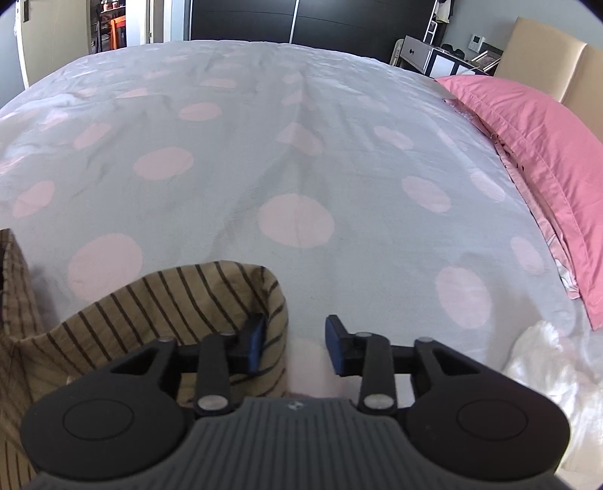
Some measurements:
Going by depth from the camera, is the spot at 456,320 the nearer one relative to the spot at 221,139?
yes
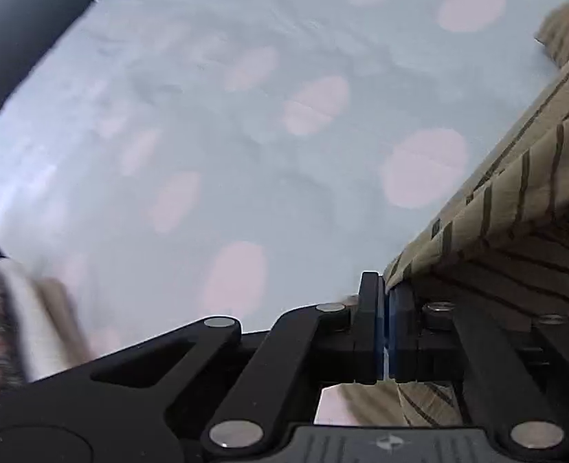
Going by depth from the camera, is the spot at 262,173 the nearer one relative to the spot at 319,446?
no
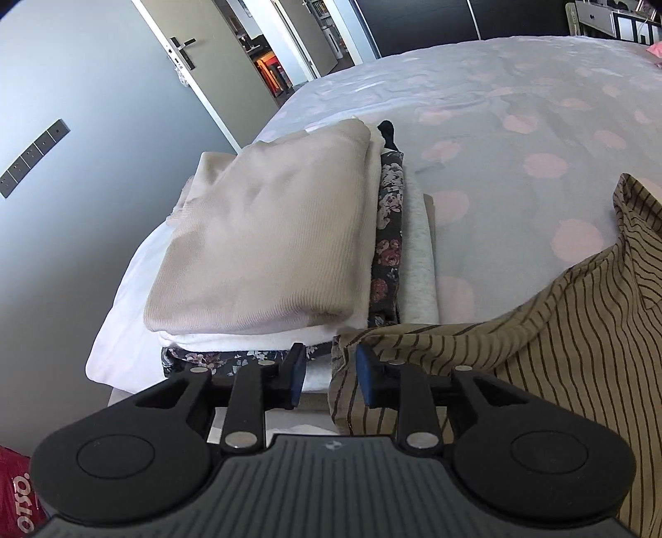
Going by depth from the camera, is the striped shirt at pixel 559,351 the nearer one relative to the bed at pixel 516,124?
yes
